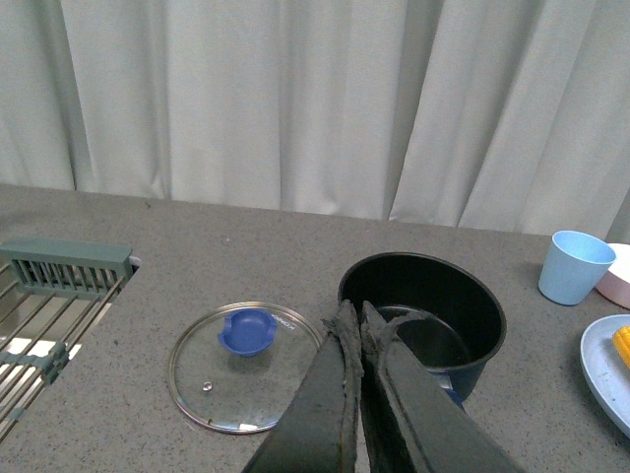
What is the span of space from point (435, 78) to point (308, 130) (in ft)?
0.68

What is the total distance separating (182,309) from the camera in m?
0.49

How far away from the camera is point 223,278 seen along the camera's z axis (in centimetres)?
54.7

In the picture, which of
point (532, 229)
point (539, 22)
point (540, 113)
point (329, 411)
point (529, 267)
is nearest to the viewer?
point (329, 411)

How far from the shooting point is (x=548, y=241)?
682mm

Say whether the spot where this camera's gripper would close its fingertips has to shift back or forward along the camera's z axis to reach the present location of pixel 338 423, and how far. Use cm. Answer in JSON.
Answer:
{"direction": "back", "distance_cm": 4.0}

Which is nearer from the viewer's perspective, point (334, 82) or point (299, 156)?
point (334, 82)

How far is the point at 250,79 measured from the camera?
58.8cm

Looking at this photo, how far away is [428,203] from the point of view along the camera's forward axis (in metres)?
0.68

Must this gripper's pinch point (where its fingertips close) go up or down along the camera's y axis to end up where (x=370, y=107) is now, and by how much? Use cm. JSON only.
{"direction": "up", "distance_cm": 22.2}

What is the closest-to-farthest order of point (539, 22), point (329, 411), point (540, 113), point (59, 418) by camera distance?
point (329, 411), point (59, 418), point (539, 22), point (540, 113)

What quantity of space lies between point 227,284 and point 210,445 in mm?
228

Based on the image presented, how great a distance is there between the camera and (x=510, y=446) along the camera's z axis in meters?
0.37

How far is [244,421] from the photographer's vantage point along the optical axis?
36.9cm

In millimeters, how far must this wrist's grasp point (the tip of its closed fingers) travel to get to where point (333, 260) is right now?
496

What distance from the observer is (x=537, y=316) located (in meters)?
0.52

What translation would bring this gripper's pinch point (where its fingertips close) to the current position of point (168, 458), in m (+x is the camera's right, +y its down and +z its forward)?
(-0.136, 0.168, 0.235)

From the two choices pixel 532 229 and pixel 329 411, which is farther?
pixel 532 229

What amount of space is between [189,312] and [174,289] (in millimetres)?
54

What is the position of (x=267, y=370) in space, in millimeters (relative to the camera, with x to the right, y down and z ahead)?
(-50, 136, 421)

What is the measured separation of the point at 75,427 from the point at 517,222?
70.3 centimetres

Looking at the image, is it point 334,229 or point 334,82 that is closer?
point 334,82

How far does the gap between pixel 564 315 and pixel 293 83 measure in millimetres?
511

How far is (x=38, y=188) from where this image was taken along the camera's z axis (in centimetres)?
74.0

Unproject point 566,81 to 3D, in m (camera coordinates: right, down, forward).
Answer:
(0.354, -0.227, 0.546)

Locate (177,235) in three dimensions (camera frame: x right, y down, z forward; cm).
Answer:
(-22.0, -1.3, 63.1)

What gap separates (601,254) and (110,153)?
0.78 metres
